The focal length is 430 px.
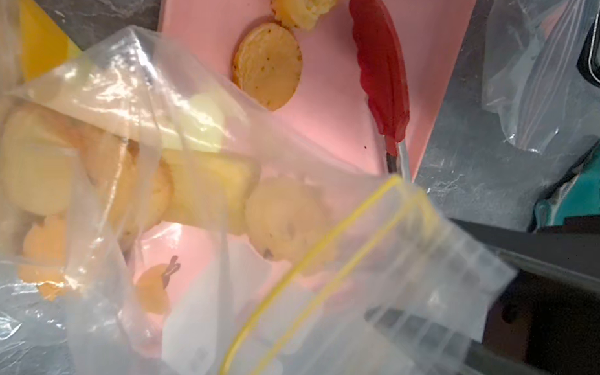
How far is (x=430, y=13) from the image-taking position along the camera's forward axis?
0.990ft

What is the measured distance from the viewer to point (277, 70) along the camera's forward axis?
223 millimetres

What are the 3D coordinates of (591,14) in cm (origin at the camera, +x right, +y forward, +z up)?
(23.9, 42.2, 13.7)

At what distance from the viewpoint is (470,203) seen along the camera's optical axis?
1.522 feet

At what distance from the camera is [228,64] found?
0.208 m

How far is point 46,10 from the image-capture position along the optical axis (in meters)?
0.147

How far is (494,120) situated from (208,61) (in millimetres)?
313

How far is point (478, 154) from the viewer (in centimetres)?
43.6

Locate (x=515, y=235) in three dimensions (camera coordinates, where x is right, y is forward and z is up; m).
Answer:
(0.065, 0.153, -0.014)

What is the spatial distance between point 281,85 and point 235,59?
3.2 centimetres

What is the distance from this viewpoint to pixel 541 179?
567mm

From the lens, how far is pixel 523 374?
139 mm

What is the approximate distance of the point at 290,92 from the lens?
0.234 meters

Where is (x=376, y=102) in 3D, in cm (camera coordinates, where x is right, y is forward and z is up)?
(4.4, 28.2, 4.9)
